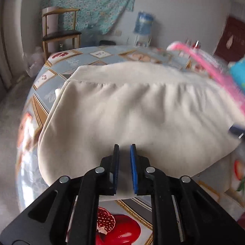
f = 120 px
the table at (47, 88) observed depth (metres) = 0.197
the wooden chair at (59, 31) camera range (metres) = 0.883
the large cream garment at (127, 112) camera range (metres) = 0.153
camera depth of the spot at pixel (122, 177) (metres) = 0.110
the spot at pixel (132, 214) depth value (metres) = 0.099
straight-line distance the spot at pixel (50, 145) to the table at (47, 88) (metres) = 0.150
